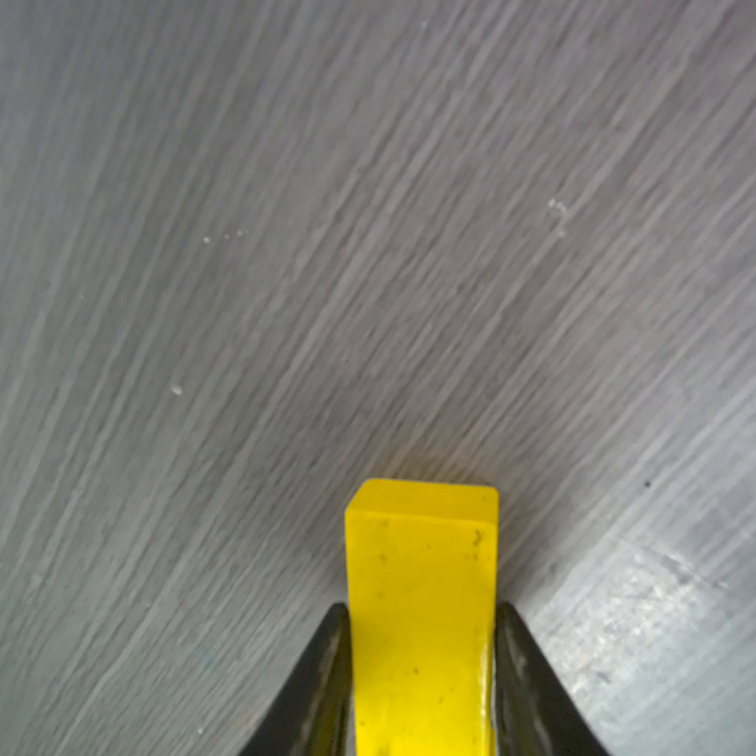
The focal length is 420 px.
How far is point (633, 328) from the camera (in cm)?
8.3
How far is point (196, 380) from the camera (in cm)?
10.3
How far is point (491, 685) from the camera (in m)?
0.086
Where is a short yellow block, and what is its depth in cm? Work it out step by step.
Pixel: (419, 528)
Opposite edges: (350, 617), (494, 617)
Span in the image = 494 - 350 = 144 px
True span ≈ 2.9 cm
Depth = focal length × true span / span in the image = 420 × 2.9 / 144 = 8.5 cm
